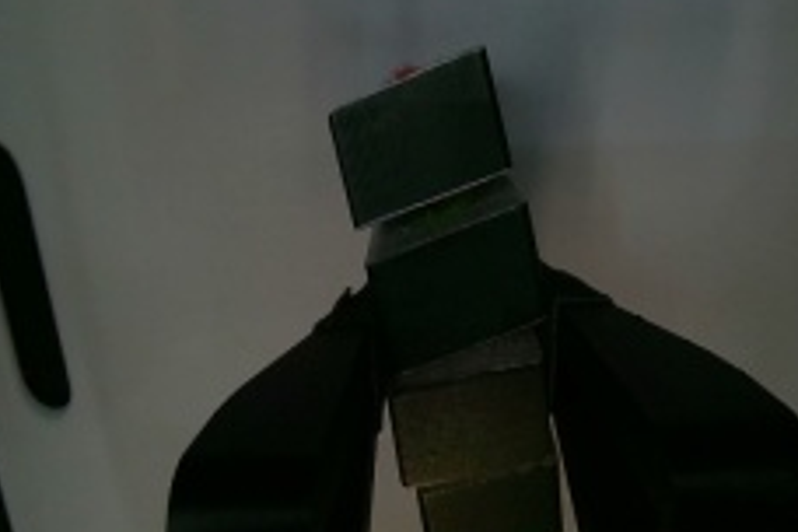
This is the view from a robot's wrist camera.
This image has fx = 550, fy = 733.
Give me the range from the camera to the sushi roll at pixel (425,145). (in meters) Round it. ~0.12 m.
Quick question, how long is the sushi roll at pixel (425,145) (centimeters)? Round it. ~3 cm.
